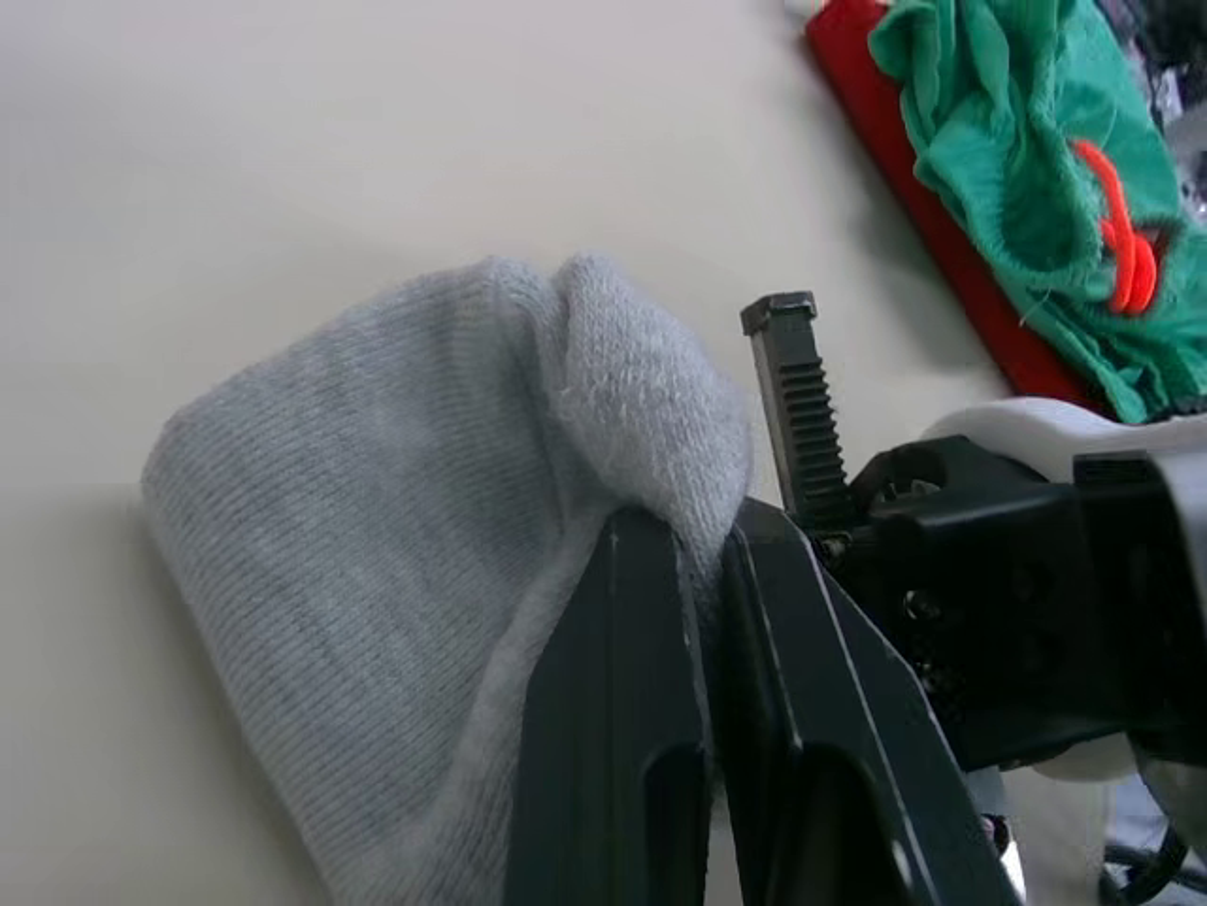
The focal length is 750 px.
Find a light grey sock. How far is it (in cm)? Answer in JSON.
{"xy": [380, 508], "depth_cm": 9.6}
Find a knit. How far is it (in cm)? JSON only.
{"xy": [1008, 80], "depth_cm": 28.6}
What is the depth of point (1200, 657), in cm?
8.8
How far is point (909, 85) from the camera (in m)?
0.295
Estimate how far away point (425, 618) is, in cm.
9.3
